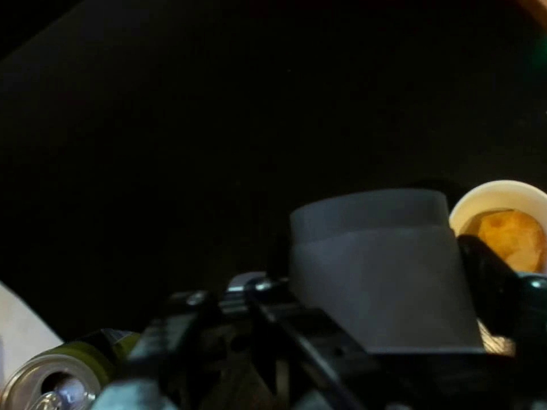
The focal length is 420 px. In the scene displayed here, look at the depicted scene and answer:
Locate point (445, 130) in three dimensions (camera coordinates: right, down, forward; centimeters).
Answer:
(17.7, -7.7, 41.9)

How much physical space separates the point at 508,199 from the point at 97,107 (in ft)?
1.29

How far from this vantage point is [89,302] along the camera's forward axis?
0.39 metres

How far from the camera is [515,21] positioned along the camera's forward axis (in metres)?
0.45

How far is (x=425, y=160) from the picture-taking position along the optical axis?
0.41 meters

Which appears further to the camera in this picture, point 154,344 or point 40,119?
point 40,119

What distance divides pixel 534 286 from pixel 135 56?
41.7 centimetres

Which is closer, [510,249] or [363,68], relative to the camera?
[510,249]

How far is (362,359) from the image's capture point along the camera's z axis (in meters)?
0.08

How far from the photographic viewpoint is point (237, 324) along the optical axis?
115 mm

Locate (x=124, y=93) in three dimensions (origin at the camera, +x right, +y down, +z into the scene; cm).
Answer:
(-14.6, -11.0, 42.3)

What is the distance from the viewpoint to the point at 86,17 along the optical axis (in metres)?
0.44

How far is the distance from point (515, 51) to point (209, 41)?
1.070ft

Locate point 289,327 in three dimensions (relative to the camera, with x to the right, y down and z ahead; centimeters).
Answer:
(0.4, 2.8, 9.5)

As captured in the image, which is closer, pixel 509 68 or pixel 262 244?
pixel 262 244

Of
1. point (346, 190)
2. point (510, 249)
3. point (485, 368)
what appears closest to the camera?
point (485, 368)

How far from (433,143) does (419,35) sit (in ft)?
0.40

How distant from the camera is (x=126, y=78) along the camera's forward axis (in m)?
0.43

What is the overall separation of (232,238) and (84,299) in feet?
0.46

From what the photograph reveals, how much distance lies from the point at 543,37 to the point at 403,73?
0.541 ft

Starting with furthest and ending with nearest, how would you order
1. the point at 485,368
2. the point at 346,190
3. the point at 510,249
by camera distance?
1. the point at 346,190
2. the point at 510,249
3. the point at 485,368

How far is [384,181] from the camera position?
0.41m

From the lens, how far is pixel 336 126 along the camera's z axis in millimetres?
418
